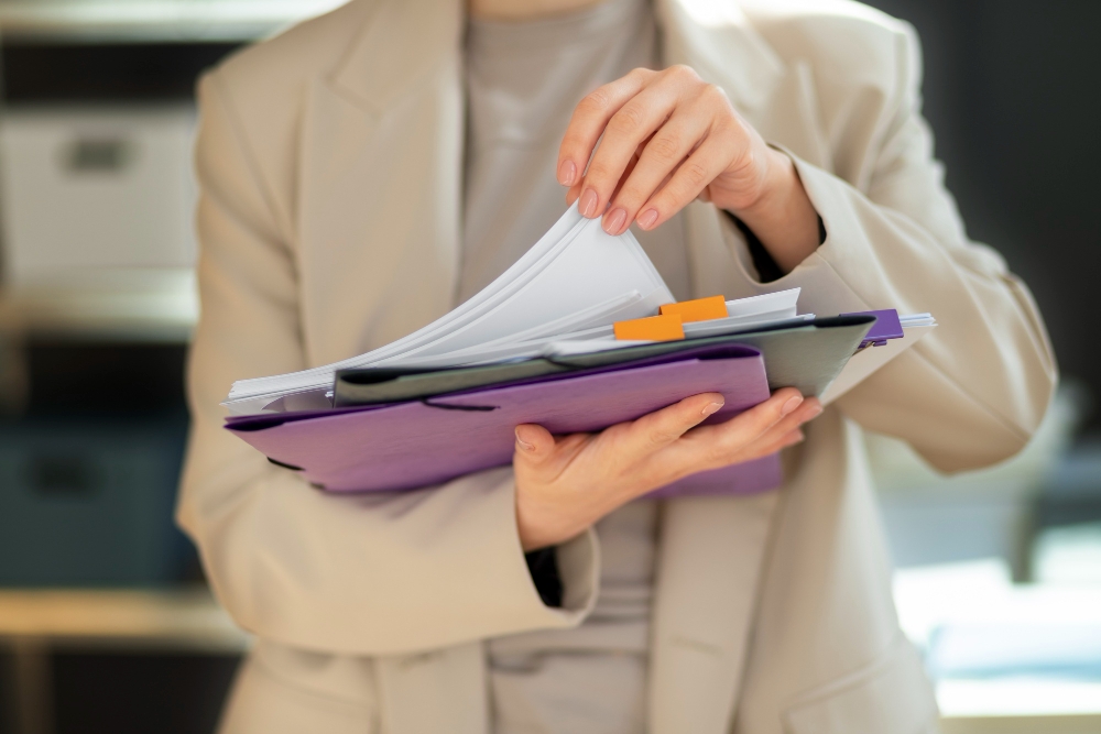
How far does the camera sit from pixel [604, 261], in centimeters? Depth: 75.9 cm.
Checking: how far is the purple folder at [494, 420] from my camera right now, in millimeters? Depth: 777 mm.
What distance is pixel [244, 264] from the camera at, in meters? Depth: 1.036 m.
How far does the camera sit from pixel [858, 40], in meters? The camera is 1.005 m from pixel [858, 40].
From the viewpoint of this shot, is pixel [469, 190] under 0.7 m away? no
